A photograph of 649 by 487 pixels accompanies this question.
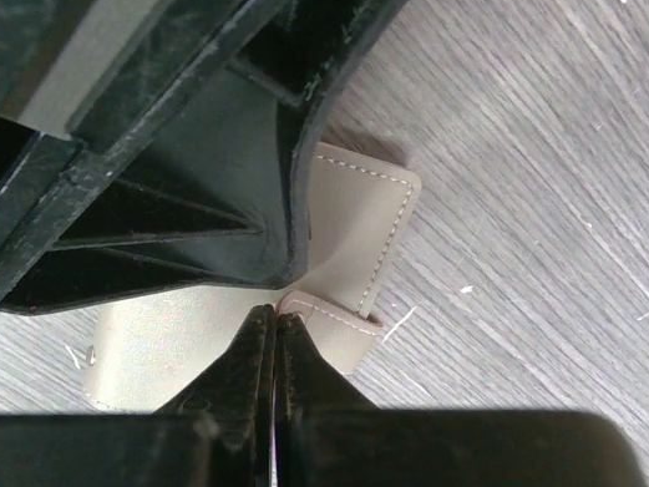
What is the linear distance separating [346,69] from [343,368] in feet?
0.395

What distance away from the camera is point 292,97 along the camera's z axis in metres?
0.066

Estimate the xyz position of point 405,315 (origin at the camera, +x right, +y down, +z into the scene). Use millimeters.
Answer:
(27, 24, 183)

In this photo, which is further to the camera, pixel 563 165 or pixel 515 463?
pixel 563 165

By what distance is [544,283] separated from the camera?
0.591ft

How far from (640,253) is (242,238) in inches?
5.25

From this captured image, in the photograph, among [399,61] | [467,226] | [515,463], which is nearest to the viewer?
[515,463]

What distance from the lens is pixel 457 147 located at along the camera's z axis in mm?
158

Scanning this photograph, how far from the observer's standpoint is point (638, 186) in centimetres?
16.7

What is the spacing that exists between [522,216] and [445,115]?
0.041 meters

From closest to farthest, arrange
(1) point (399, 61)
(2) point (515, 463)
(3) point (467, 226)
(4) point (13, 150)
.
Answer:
(2) point (515, 463), (4) point (13, 150), (1) point (399, 61), (3) point (467, 226)

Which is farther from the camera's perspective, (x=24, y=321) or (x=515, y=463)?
(x=24, y=321)

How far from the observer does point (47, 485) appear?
1.17 inches

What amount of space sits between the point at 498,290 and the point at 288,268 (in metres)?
0.083

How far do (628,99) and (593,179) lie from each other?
2.4 cm

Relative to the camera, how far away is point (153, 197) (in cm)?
9.4

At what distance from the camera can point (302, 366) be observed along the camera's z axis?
0.100m

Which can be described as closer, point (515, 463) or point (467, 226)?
point (515, 463)

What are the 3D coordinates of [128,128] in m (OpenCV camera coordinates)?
(-0.020, -0.012, 0.054)

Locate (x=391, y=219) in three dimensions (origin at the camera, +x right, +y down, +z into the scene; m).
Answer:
(0.018, -0.006, 0.150)

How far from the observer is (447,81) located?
0.150 m

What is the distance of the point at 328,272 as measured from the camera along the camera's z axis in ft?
0.509

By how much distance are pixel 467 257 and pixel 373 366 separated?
0.051 metres
